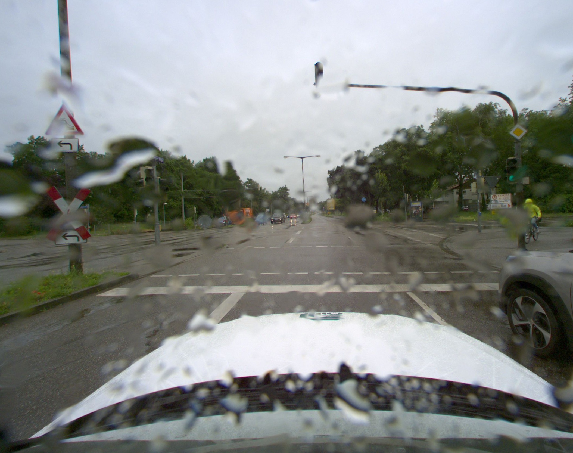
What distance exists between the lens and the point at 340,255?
9.10m

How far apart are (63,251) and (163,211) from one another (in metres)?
50.2

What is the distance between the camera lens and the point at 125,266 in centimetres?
730

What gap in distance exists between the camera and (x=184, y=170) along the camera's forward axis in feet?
211

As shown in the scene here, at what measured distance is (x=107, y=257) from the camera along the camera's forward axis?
7.20 meters

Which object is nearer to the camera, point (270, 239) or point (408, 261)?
point (408, 261)

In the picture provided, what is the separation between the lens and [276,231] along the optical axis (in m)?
22.0

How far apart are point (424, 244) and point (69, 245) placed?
1231cm

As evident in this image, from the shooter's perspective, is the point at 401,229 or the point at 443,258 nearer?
the point at 443,258

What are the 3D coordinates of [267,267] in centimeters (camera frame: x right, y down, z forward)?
(-48, 114, 756)

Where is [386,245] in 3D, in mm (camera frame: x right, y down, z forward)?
(4489, 833, 11368)

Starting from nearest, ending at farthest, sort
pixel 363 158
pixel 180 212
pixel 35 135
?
pixel 35 135
pixel 363 158
pixel 180 212

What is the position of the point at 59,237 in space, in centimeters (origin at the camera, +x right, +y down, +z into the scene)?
(-522, 23, 687)

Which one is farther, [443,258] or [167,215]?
[167,215]

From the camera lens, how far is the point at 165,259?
10.2 meters

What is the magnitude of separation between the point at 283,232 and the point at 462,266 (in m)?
14.7

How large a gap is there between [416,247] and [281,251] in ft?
18.6

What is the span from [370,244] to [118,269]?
9083 millimetres

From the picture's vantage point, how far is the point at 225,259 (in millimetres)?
9490

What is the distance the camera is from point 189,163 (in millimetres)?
66773

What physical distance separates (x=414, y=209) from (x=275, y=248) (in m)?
23.9

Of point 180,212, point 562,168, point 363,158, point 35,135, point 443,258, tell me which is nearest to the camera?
point 35,135

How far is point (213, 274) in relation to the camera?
23.3 feet
